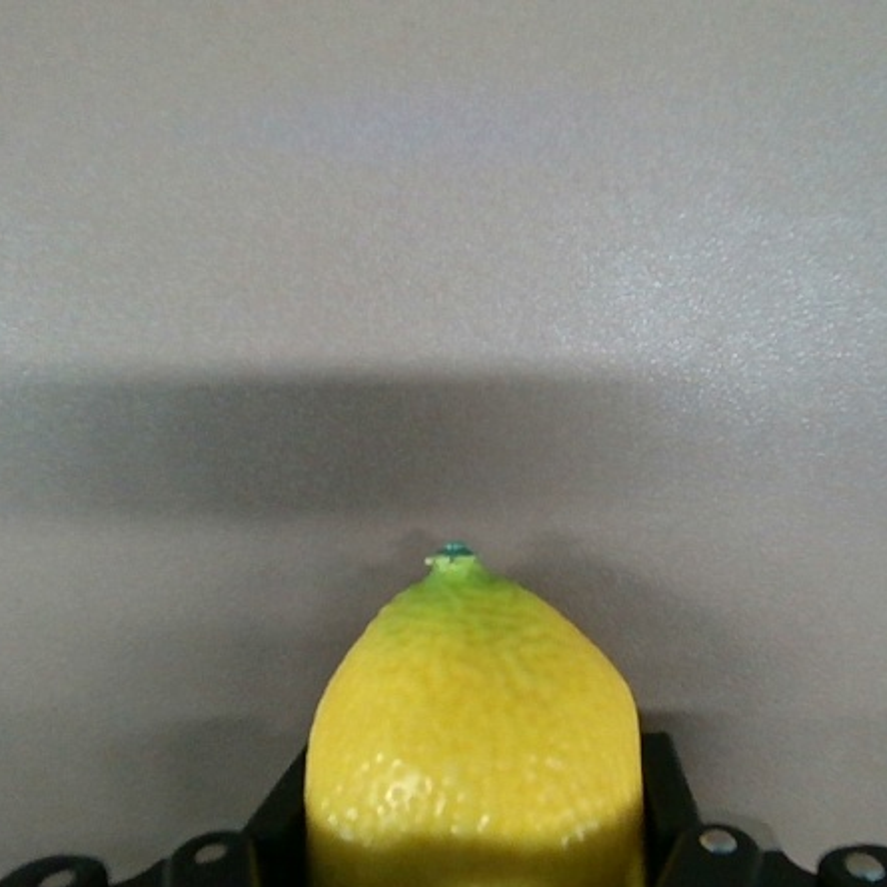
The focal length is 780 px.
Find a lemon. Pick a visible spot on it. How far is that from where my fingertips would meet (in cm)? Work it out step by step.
Where the fingertips would meet: pixel (491, 764), depth ≈ 16.4 cm
Lemon: pixel (478, 790), depth ≈ 11.2 cm
Forward = object depth − fingertip depth = 11.2 − 16.4 = -5.2 cm
Right of the fingertips ≈ 0.2 cm
Down from the fingertips ≈ -1.5 cm
Straight-line distance = √(forward² + right² + down²) = √((-5.2)² + 0.2² + (-1.5)²) = 5.4 cm
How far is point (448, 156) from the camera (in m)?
0.15
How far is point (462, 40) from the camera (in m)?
0.14
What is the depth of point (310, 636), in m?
0.16
